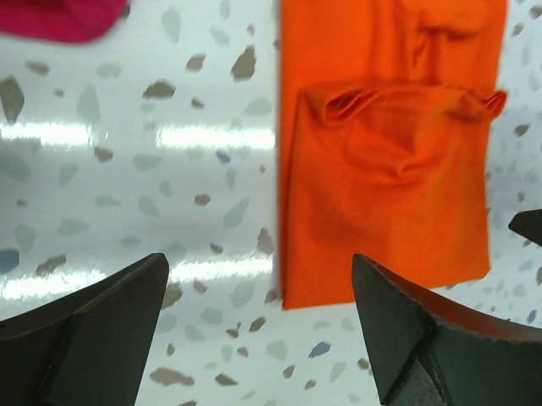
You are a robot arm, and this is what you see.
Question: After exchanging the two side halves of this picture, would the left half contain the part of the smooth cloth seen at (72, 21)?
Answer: no

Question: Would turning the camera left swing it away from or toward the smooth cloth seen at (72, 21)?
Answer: toward

